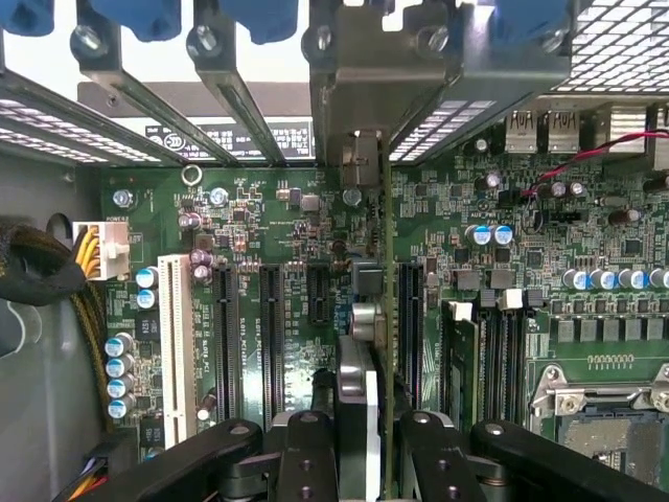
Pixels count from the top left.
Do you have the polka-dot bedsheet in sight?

no

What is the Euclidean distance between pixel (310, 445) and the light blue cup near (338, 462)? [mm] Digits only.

no light blue cup in this image

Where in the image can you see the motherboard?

(272, 225)

